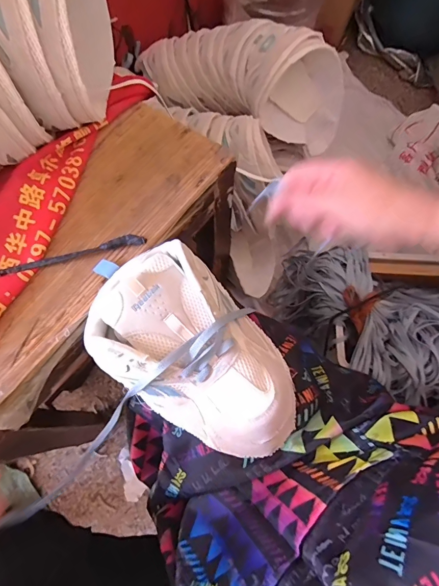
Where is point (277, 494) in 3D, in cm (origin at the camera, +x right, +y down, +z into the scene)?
(5.2, 18.2, 31.7)

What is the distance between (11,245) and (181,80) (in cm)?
48.3

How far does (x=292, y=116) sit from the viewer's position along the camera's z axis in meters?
0.70

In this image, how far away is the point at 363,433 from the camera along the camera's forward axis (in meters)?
0.33

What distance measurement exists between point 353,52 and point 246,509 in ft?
4.08

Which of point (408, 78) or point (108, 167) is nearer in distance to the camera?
point (108, 167)

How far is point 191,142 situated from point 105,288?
0.693ft

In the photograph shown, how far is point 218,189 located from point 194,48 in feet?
1.25

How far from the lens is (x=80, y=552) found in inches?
14.57

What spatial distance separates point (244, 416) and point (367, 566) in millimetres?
146

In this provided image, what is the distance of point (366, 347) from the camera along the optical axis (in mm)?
639

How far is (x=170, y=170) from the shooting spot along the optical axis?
40.7cm

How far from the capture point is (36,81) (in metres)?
0.32

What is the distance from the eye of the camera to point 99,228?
37.5 centimetres

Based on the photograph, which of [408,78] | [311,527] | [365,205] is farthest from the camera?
[408,78]

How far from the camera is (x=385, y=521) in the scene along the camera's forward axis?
0.634ft

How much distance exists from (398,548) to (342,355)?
0.49m

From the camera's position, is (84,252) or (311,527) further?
(84,252)

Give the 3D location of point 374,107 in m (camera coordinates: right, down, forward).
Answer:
(0.445, -0.533, 1.031)

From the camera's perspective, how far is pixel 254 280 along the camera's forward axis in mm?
711

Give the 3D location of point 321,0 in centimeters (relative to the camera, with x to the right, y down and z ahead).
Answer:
(25.5, -73.0, 89.8)

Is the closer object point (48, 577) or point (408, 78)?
point (48, 577)

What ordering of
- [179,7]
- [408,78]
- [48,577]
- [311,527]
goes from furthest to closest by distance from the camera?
[408,78], [179,7], [48,577], [311,527]
